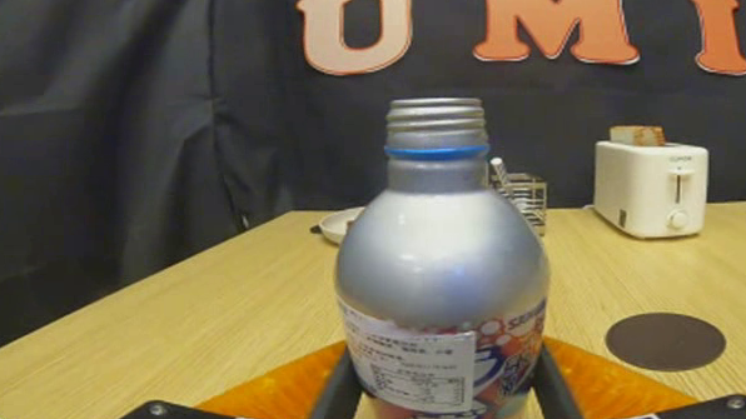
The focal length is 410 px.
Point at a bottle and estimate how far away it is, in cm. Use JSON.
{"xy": [443, 274], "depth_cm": 9.7}
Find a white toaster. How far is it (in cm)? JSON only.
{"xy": [650, 199], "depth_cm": 48.8}
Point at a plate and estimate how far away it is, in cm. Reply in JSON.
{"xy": [327, 224], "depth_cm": 60.7}
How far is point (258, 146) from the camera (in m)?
0.997
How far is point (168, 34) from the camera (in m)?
0.820
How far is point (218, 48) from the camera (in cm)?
92.9
